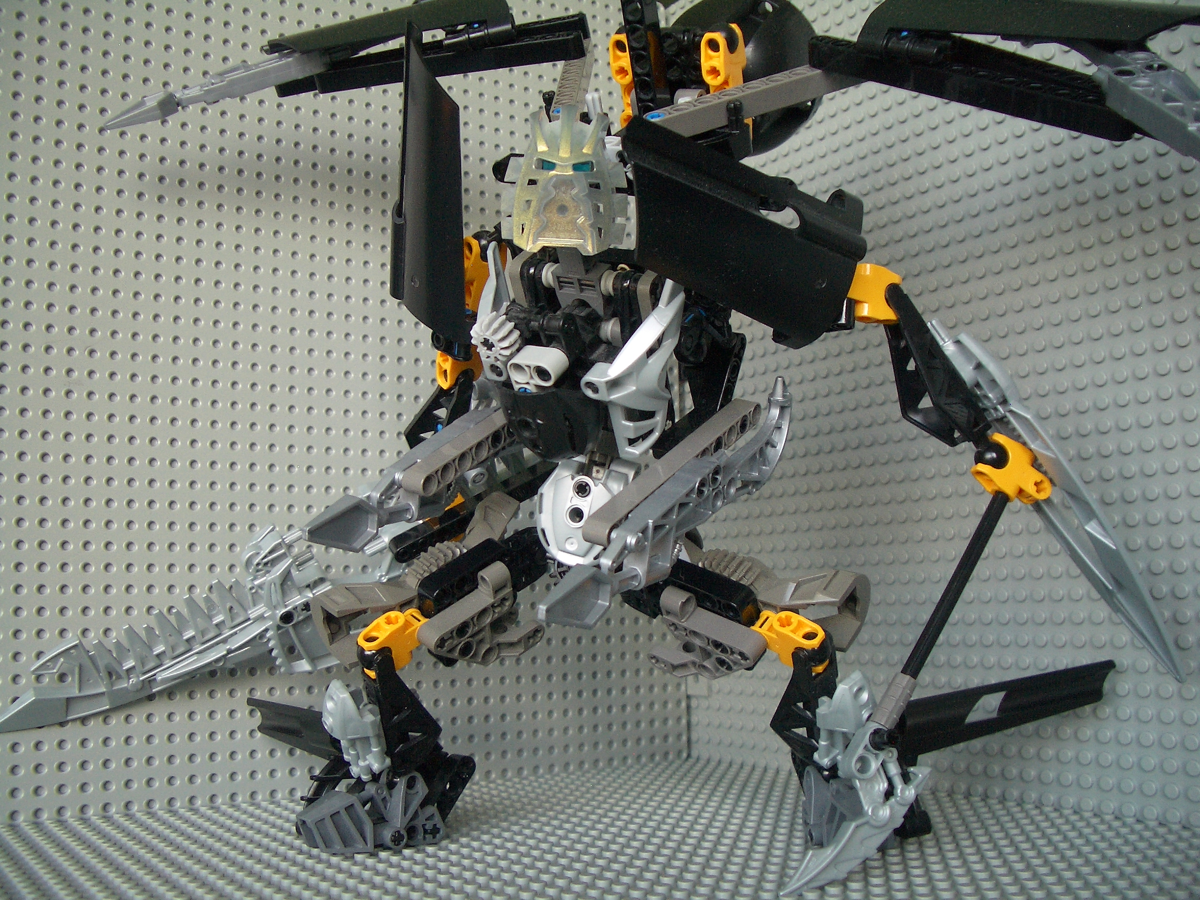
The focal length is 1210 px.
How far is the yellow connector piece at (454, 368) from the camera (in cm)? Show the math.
Opposite edges: (435, 368), (482, 368)
Real size ~ 1.6 cm
Size in the image = 482 - 435 = 47 px
Distance = focal length * real size / size in the image = 1210 * 1.6 / 47 = 41.2 cm
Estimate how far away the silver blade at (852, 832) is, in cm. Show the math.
Opposite edges: (780, 894), (922, 785)
Real size ~ 4.7 cm
Size in the image = sqrt((922 - 780)**2 + (894 - 785)**2) = 179 px
Distance = focal length * real size / size in the image = 1210 * 4.7 / 179 = 31.8 cm
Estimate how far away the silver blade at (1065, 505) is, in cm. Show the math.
Opposite edges: (932, 321), (1184, 678)
Real size ~ 12.8 cm
Size in the image = sqrt((1184 - 932)**2 + (678 - 321)**2) = 437 px
Distance = focal length * real size / size in the image = 1210 * 12.8 / 437 = 35.4 cm
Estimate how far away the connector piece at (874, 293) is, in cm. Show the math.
Opposite edges: (871, 263), (871, 323)
Real size ~ 1.7 cm
Size in the image = 323 - 263 = 60 px
Distance = focal length * real size / size in the image = 1210 * 1.7 / 60 = 34.3 cm
